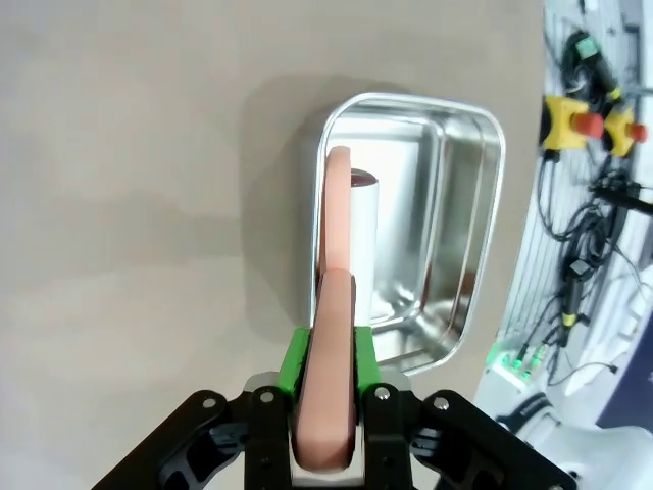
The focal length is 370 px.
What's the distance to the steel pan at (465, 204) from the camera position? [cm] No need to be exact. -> 25 cm
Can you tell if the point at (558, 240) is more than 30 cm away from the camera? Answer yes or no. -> Yes
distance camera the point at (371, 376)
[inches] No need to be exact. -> 4 in
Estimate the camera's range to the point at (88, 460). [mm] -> 240 mm
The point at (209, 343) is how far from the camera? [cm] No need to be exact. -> 25 cm
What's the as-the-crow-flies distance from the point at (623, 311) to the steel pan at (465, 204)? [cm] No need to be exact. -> 100 cm
